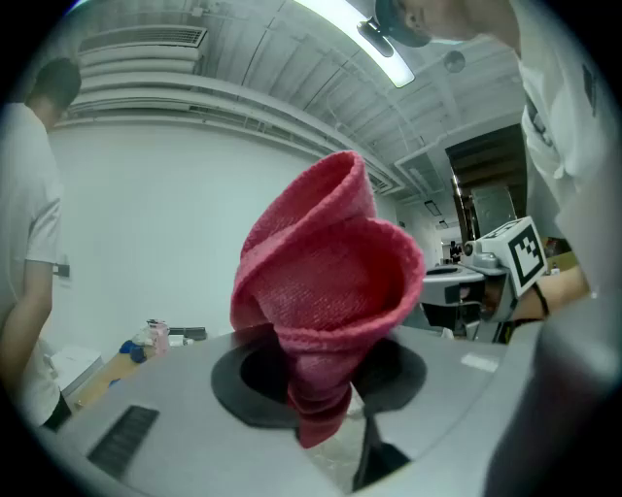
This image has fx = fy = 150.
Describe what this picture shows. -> A fisheye view of a bunched-up pinkish-red cloth above a grey surface, with people in white shirts on either side in a room with exposed ceiling pipes.
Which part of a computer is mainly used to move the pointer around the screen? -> The mouse or touchpad
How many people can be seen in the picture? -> There are two people in view.
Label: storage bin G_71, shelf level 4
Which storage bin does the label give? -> The label gives storage bin G_71.
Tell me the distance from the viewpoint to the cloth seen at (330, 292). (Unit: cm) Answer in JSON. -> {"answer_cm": 7.1}
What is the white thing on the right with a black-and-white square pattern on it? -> A box-shaped visual marker
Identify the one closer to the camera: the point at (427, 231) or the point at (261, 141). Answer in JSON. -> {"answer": "point at (261, 141)"}
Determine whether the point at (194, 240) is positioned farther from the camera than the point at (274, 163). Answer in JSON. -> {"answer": false}
